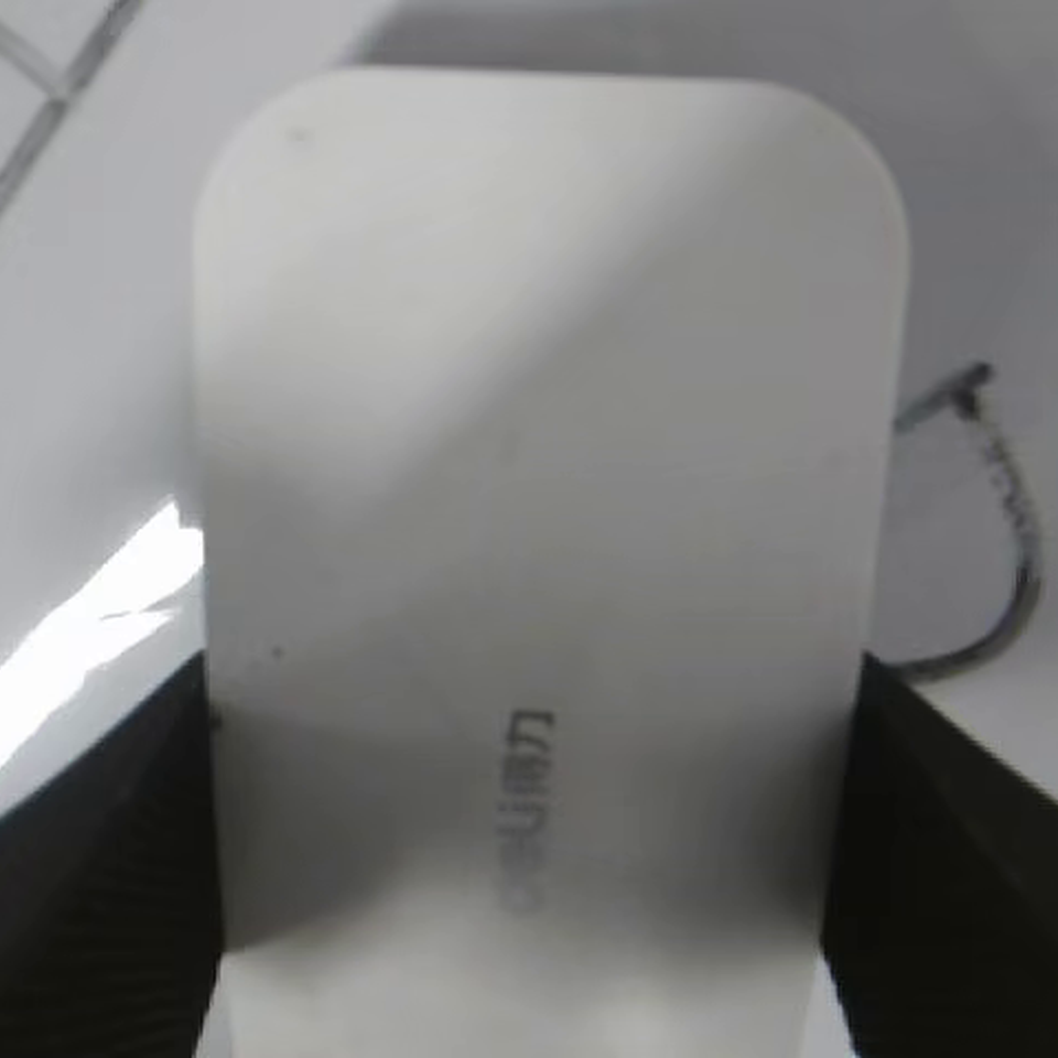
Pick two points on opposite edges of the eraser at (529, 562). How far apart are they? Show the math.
True size ≈ 6.0 cm
Endpoints: (208, 562), (873, 562)
Size in pixels = 873 − 208 = 665 px
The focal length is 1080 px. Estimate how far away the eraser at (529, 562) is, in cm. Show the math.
Depth = focal length × true size / size in pixels = 1080 × 6.0 / 665 = 9.7 cm
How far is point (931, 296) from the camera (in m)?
0.133
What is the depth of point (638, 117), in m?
0.090
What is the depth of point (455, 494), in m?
0.095
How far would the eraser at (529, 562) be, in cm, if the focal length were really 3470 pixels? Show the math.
Depth = focal length × true size / size in pixels = 3470 × 6.0 / 665 = 31.3 cm
